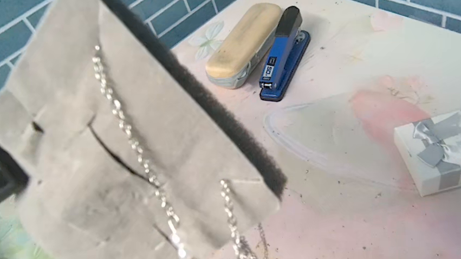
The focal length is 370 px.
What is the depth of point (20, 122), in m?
0.10
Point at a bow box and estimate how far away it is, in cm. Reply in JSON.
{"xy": [446, 154], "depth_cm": 39.3}
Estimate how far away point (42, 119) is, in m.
0.10
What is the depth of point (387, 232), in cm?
39.5
